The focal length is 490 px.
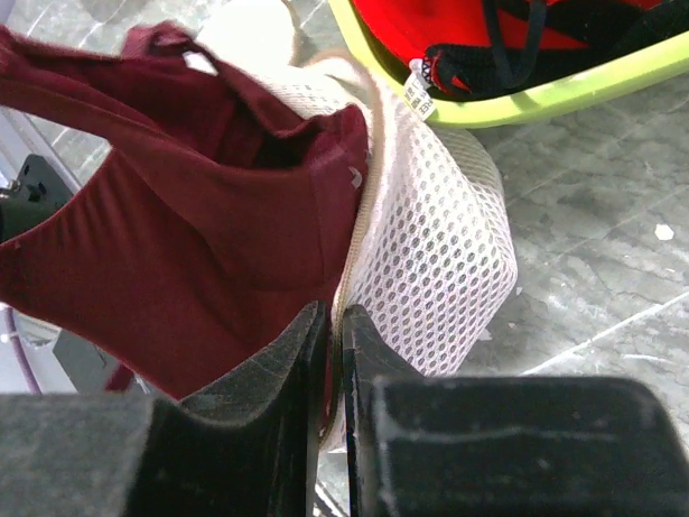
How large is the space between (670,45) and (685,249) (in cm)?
9.9

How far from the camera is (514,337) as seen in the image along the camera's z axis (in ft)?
0.795

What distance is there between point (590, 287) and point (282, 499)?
0.205 metres

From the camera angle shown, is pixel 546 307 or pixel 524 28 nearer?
pixel 524 28

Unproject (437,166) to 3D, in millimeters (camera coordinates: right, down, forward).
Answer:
(31, -31, 163)

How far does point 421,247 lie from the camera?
158 millimetres

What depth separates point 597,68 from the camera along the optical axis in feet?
0.521

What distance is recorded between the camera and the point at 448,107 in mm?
183

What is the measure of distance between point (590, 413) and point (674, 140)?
0.233 m

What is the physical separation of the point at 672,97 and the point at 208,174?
0.678ft

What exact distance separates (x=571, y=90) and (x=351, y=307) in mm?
106

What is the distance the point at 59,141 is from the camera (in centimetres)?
45.7

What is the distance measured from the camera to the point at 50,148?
0.463 m

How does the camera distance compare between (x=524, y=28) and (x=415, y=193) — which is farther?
(x=524, y=28)

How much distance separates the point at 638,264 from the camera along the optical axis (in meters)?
0.217

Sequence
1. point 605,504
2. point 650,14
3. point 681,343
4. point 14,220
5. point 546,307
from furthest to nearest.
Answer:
point 14,220, point 546,307, point 681,343, point 650,14, point 605,504

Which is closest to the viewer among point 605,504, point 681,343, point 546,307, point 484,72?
point 605,504

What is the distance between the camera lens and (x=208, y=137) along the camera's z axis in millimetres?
170

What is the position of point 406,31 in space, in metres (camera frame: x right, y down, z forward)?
(0.025, -0.093, 0.198)

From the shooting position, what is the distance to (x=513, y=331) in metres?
0.243

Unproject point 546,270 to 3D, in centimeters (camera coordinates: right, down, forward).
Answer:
(9.9, 0.6, 23.7)

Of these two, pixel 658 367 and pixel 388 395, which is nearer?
pixel 388 395

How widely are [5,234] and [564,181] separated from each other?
1.256 ft
